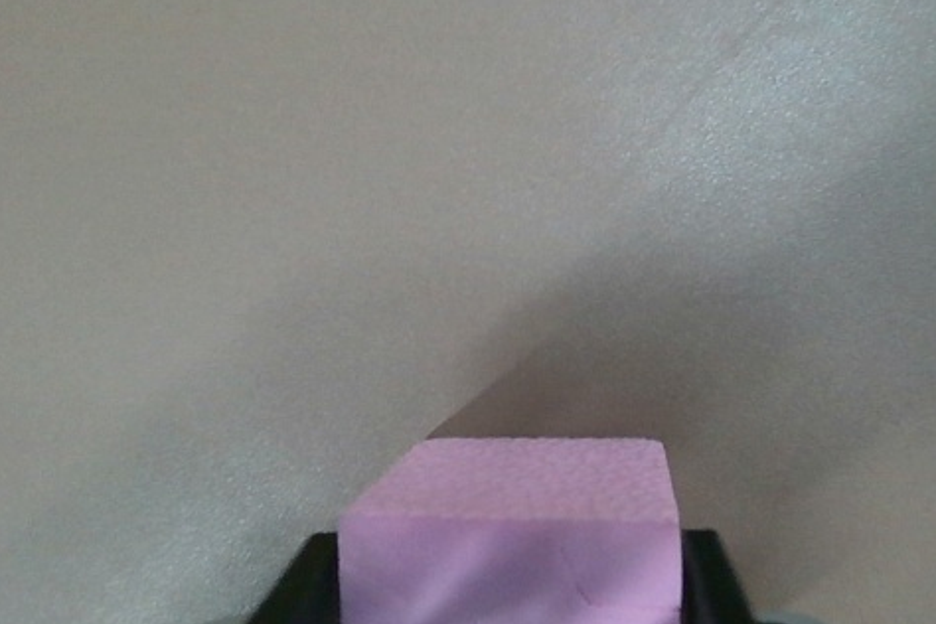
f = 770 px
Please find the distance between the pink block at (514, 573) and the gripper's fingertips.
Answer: approximately 3.1 centimetres
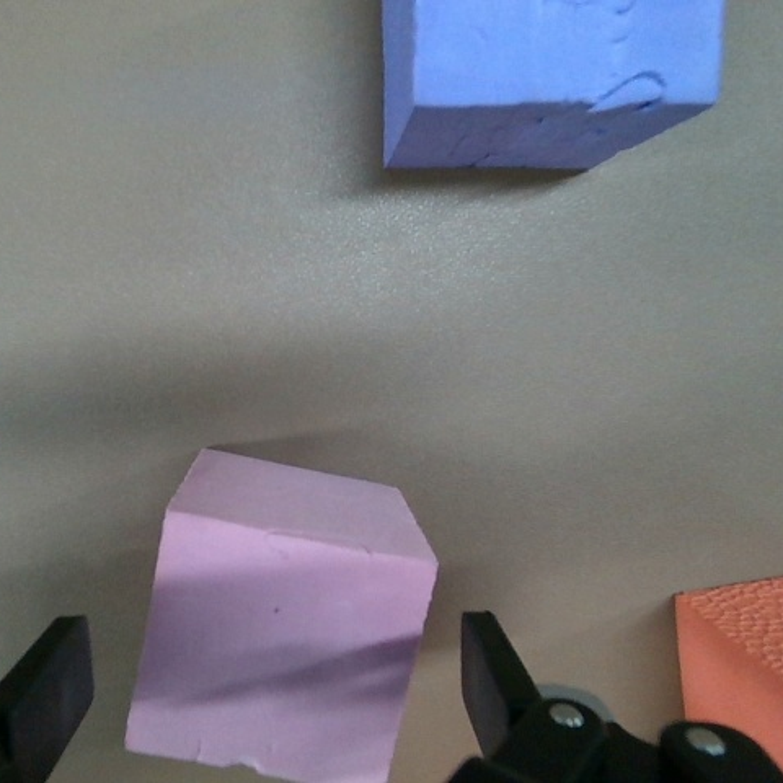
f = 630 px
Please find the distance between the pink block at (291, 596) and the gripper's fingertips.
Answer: approximately 2.8 centimetres
